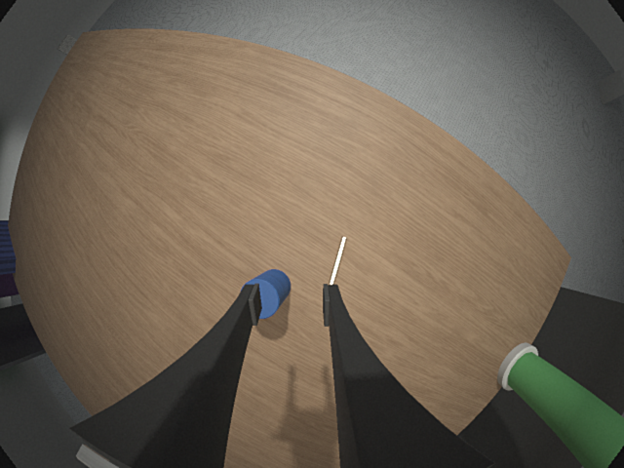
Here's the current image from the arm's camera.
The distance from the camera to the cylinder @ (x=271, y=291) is 22.7 cm.
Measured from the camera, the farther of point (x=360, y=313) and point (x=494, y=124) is point (x=494, y=124).
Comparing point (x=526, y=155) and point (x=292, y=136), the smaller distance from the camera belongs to point (x=292, y=136).
